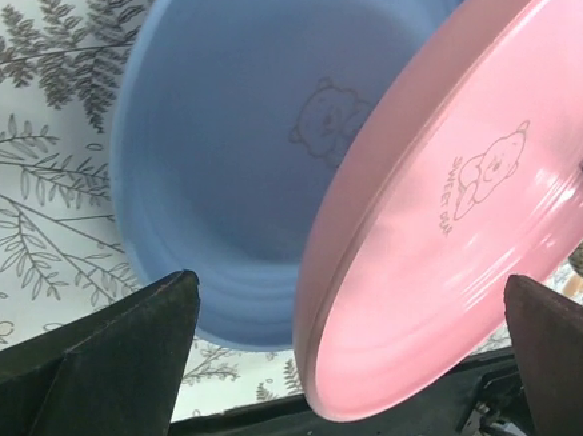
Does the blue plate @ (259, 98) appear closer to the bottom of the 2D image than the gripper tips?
No.
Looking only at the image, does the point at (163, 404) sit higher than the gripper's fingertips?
No.
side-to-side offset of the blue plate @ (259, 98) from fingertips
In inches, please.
Left 1.4 inches.
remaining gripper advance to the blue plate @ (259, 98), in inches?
3.3 inches.
